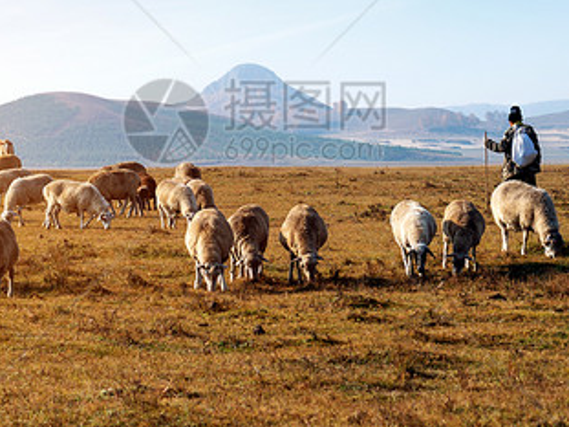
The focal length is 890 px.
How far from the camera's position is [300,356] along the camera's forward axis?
17.8 meters

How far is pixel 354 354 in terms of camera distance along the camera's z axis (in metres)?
17.8

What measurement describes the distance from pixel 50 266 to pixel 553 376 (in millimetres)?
16664

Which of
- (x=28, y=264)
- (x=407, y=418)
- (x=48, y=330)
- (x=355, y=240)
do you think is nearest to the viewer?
(x=407, y=418)

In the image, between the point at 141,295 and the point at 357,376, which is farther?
the point at 141,295

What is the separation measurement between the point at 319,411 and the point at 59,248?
64.2ft

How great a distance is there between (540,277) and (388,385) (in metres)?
11.6

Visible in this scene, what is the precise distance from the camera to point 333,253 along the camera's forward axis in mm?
31186

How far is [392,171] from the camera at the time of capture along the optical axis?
8032 cm

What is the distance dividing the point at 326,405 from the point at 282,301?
885 centimetres

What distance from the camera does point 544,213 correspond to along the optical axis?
29.0 metres

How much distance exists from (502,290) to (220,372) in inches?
416

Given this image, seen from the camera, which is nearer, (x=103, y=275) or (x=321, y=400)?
(x=321, y=400)

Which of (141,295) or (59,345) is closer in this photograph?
(59,345)

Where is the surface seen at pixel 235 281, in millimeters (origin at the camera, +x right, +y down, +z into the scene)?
(-1440, 1913, 26067)

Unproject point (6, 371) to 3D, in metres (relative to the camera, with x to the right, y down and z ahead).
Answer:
(-4.99, 2.79, 16.24)

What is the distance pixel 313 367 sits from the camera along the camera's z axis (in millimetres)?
16935

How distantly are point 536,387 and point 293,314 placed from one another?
24.0ft

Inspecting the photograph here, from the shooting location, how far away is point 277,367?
55.5ft

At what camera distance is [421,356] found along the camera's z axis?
698 inches

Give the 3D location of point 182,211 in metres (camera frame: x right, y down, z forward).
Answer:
(-4.38, -0.11, 38.10)

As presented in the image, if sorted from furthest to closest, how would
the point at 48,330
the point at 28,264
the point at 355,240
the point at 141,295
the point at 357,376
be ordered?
the point at 355,240, the point at 28,264, the point at 141,295, the point at 48,330, the point at 357,376

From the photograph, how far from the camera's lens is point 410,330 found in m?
20.0
